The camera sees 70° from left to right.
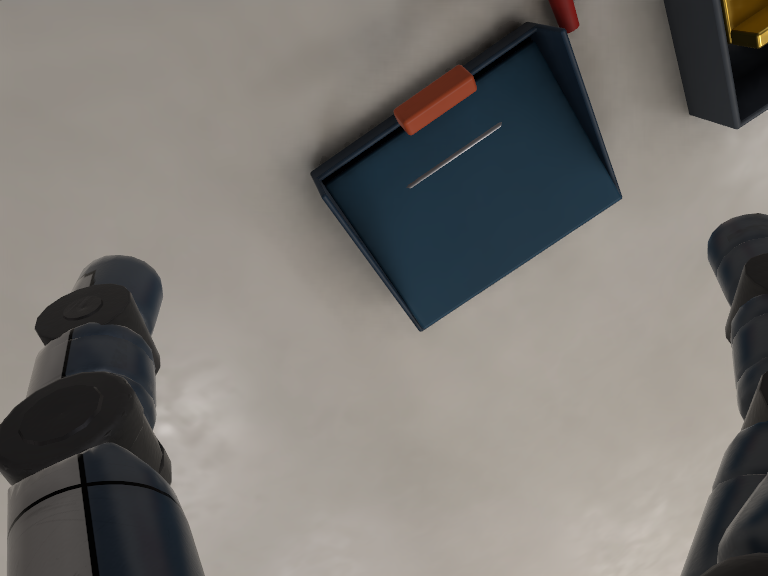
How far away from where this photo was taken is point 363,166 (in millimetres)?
309

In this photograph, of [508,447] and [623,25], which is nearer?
[623,25]

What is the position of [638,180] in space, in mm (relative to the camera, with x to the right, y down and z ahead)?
(173, -73, 376)

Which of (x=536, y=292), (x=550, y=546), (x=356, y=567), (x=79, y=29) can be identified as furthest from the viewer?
(x=550, y=546)

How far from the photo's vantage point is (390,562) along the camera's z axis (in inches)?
20.34

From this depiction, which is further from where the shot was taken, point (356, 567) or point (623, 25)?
point (356, 567)

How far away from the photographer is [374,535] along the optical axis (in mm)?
490

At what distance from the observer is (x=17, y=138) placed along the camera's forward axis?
0.266 m

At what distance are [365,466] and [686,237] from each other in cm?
30.3

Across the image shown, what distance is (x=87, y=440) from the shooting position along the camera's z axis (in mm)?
85

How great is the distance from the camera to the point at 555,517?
55.3 cm

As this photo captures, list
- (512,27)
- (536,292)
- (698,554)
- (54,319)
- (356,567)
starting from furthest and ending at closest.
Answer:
(356,567), (536,292), (512,27), (54,319), (698,554)

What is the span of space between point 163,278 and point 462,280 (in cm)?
17.4

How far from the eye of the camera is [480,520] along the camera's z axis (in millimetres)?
522

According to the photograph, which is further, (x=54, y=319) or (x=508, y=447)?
(x=508, y=447)

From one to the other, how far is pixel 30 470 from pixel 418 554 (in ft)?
1.646

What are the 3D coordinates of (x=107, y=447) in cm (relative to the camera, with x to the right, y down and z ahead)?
(-4.2, 2.4, 8.4)

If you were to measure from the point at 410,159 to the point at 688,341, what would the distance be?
0.318 meters

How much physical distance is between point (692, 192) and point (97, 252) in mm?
391

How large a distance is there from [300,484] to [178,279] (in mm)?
201

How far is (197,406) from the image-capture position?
0.371 meters

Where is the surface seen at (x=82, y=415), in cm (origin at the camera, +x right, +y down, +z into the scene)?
(-4.8, 2.0, 8.8)

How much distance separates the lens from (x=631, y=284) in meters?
0.423
